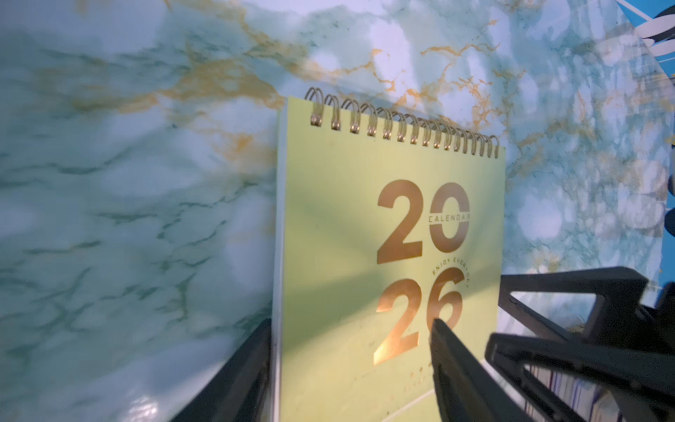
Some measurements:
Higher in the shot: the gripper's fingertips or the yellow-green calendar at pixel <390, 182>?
The yellow-green calendar at pixel <390, 182>

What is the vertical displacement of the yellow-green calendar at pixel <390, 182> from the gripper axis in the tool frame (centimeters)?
Up: 4.4 centimeters

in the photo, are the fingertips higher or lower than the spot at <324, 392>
Higher

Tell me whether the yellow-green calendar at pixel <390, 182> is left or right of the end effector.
Right

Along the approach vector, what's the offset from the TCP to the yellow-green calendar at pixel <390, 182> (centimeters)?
4.0 centimeters

